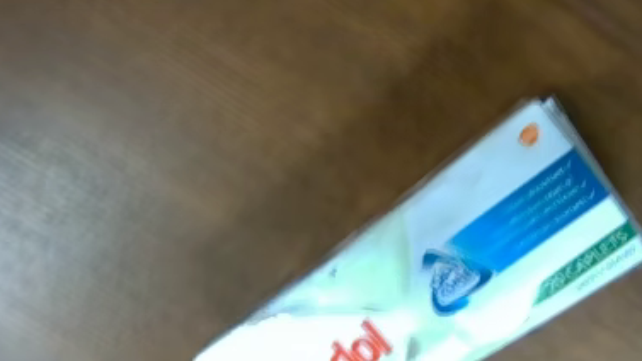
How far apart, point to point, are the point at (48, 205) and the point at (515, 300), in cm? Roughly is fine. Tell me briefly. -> They're about 15 cm apart.
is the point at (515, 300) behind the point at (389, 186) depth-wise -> no
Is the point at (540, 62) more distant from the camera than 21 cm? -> no
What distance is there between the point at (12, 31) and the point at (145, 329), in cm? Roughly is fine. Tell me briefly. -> About 10 cm, straight-line.
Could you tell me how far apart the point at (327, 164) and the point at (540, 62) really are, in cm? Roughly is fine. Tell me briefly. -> Around 7 cm, point to point.
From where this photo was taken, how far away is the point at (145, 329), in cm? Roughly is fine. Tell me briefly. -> I'd estimate 19 cm.
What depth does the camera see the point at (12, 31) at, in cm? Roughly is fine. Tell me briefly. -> Estimated at 18 cm.
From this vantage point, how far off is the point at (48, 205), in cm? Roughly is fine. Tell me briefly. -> 19 cm, roughly.
